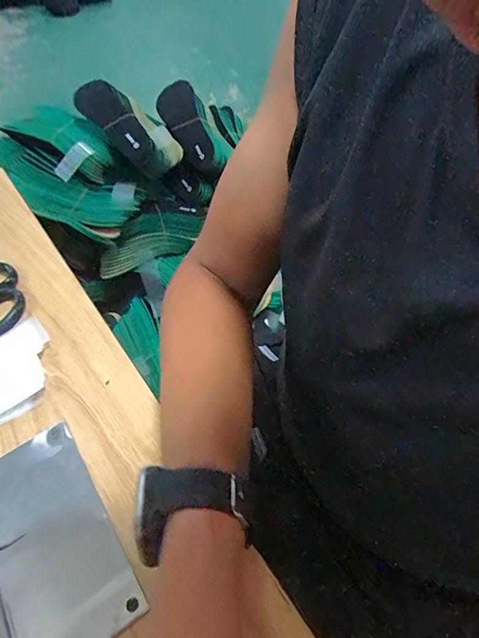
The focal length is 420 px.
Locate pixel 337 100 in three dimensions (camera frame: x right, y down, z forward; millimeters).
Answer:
(54, -119, 231)

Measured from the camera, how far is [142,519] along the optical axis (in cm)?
21.2

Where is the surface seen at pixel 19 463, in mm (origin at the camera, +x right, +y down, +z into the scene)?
(-160, 105, 307)

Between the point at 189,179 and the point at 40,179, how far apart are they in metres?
0.30

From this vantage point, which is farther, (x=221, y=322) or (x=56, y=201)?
(x=56, y=201)

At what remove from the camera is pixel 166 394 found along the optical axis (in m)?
0.29

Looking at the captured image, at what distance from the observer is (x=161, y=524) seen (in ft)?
0.70

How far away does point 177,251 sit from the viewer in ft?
3.23

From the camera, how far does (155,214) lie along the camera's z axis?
93.3 cm

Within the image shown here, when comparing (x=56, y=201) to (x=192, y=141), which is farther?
(x=192, y=141)

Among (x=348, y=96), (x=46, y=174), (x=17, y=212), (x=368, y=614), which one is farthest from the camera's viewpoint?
(x=46, y=174)

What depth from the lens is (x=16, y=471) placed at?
0.30 metres

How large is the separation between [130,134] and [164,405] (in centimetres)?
72.5

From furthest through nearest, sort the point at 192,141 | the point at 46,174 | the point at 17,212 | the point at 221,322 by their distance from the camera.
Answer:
1. the point at 192,141
2. the point at 46,174
3. the point at 17,212
4. the point at 221,322

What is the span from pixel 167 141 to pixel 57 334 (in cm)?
63.2

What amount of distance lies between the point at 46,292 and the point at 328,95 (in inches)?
12.01

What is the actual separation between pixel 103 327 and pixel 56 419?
8.7 centimetres

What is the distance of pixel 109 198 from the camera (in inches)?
34.27

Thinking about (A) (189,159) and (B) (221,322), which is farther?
(A) (189,159)

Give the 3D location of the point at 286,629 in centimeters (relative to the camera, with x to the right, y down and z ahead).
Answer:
(2.6, 17.3, 23.6)

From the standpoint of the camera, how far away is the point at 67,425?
322 mm

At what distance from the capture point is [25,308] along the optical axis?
391 millimetres

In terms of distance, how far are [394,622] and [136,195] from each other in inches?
32.35
